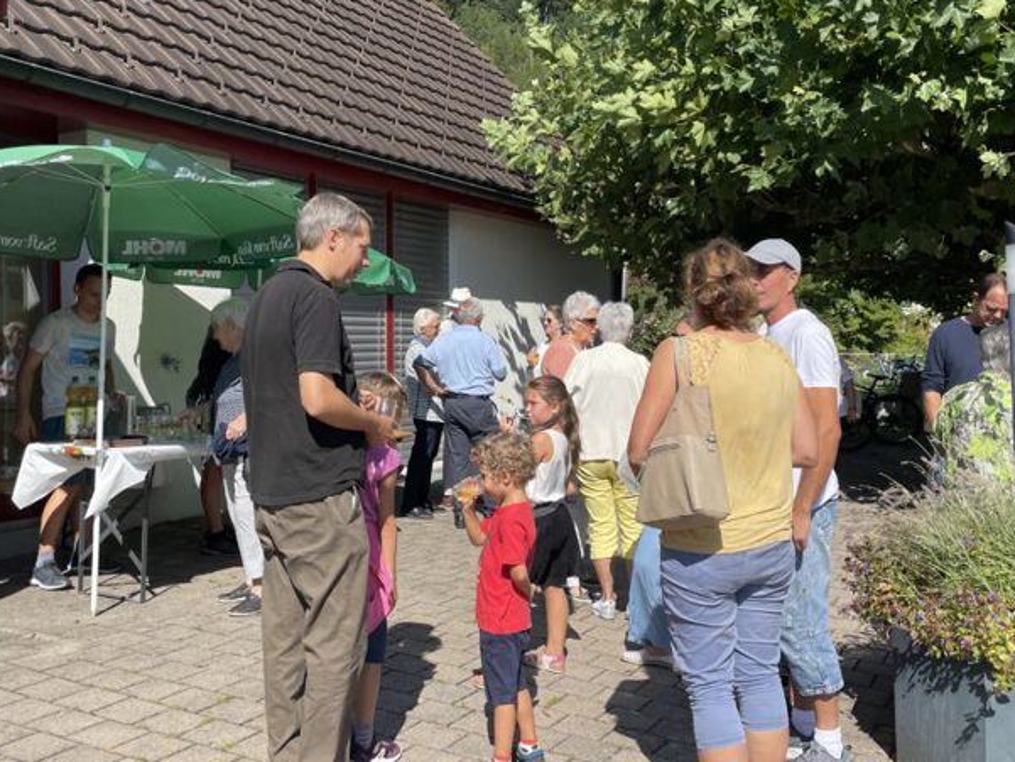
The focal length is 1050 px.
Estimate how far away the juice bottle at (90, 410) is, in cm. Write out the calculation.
Opposite edges: (90, 383), (89, 438)
True size ≈ 32.7 cm
Apparent size = sqrt((90 - 89)^2 + (438 - 383)^2) = 55 px
Depth = focal length * true size / apparent size = 1050 * 32.7 / 55 = 624.3 cm
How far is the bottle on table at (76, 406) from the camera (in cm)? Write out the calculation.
Opposite edges: (76, 380), (76, 439)
True size ≈ 35.0 cm
Apparent size = 439 - 380 = 59 px
Depth = focal length * true size / apparent size = 1050 * 35.0 / 59 = 622.9 cm
